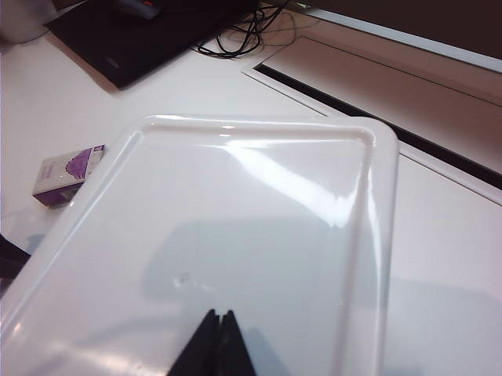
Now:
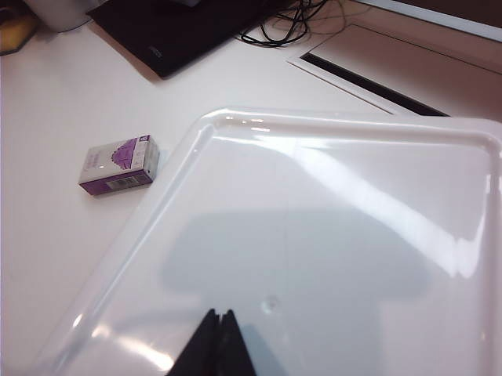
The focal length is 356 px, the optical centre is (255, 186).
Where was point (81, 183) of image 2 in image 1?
[34, 195]
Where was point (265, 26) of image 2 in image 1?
[221, 38]
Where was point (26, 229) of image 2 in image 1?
out of view
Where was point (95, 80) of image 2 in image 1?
[52, 91]
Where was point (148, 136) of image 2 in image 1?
[103, 146]
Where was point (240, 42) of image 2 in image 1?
[197, 54]
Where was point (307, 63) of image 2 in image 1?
[259, 73]
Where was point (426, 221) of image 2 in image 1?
hidden
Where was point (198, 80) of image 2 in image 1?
[155, 90]
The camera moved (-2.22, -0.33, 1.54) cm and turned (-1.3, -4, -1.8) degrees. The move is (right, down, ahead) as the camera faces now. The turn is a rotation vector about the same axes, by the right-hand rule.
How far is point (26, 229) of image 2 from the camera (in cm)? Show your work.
In image 1: out of view, so can't triangulate
Estimated depth ≈ 39.6 cm
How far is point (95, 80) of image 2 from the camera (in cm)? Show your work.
In image 1: (52, 91)
Lens distortion: small
Corrected for the turn = (52, 91) rotated by (1.3, 4, 1.8) degrees = (86, 80)
Parallax in x = 86 - 95 = -9 px, too small to triangulate
Estimated depth ≈ 57.5 cm
